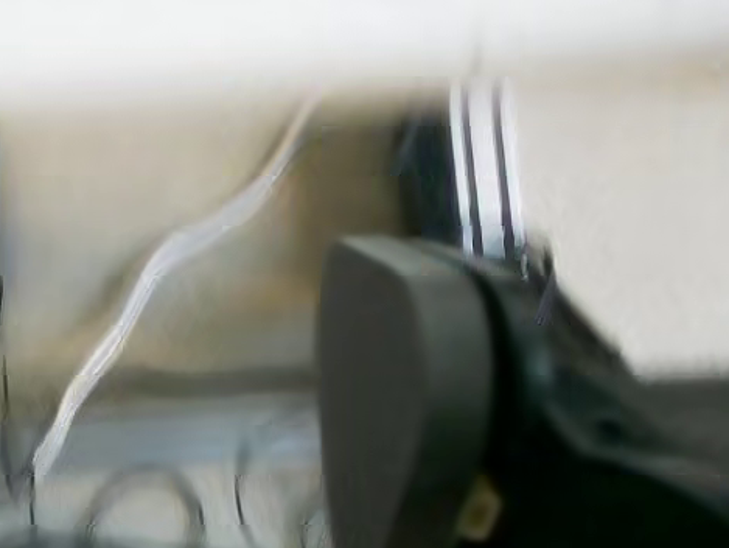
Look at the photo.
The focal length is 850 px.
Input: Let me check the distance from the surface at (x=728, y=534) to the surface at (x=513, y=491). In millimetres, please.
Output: Close to 21 millimetres.
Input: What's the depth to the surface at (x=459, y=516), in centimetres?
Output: Depth: 9 centimetres.
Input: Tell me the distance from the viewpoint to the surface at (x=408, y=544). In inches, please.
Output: 3 inches, roughly.
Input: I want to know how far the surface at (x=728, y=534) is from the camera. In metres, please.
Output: Looks like 0.07 metres.
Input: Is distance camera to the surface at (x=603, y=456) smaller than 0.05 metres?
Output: No.
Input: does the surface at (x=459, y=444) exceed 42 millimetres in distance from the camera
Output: Yes.
